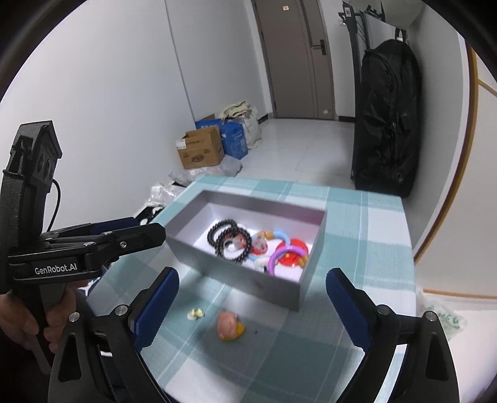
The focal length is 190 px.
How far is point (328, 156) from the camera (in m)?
1.311
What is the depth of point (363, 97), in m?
0.346
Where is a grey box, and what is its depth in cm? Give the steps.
Position in the image: (303, 223)
Opposite edges: (226, 284), (258, 198)
Size in pixels = √((258 - 226)² + (284 - 198)²) = 92 px
Actual size ≈ 11.1 cm
Depth = focal length × actual size / size in pixels = 190 × 11.1 / 92 = 22.9 cm
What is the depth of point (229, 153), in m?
1.345
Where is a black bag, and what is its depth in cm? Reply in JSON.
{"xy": [387, 136], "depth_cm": 31.6}
